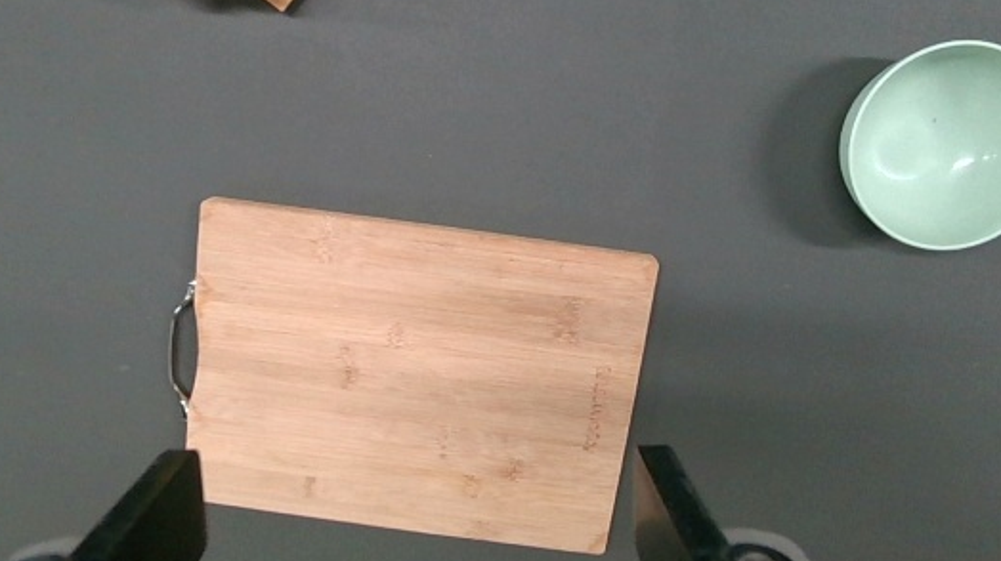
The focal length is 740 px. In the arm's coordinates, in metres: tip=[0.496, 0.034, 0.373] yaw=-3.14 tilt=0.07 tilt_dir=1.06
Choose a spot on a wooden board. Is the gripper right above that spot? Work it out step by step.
Wooden board: pixel (417, 378)
Where the gripper would land: (473, 222)
Offset right in the picture ≈ -0.043 m
Offset up in the picture ≈ -0.116 m
Picture right, in the arm's axes = (cos(yaw), sin(yaw)) = (cos(-3.14), sin(-3.14)) = (-1.000, -0.002)
Picture up, in the arm's axes = (-sin(yaw), cos(yaw)) = (0.002, -1.000)
Move = offset right · picture right + offset up · picture up = -0.043 · (-1.000, -0.002) + (-0.116) · (0.002, -1.000) = (0.043, 0.116) m
Goal = tip + move = (0.496, 0.034) + (0.043, 0.116) = (0.539, 0.150) m
Length of the move = √(0.043² + 0.116²) = 0.124 m
Lined up (within 0.02 m)? 0.124 ≥ 0.02, so no
